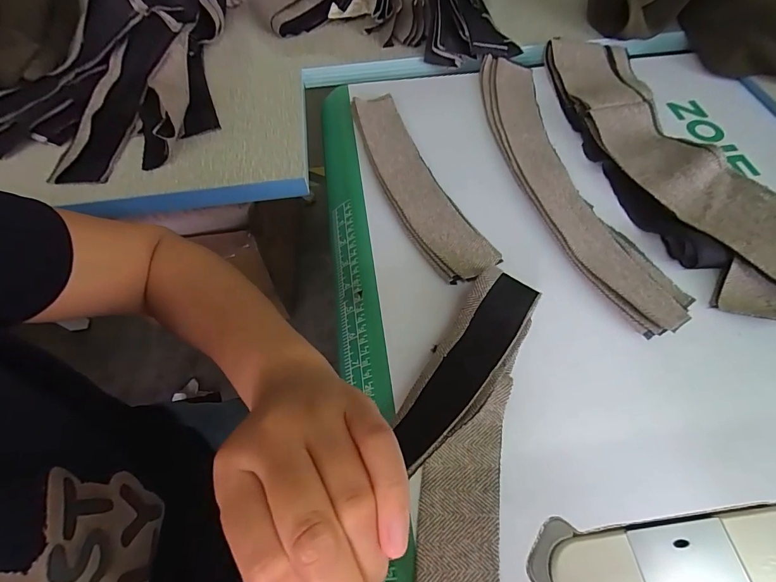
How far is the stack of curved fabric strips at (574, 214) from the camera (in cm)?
40.0
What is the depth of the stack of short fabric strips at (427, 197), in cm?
39.5
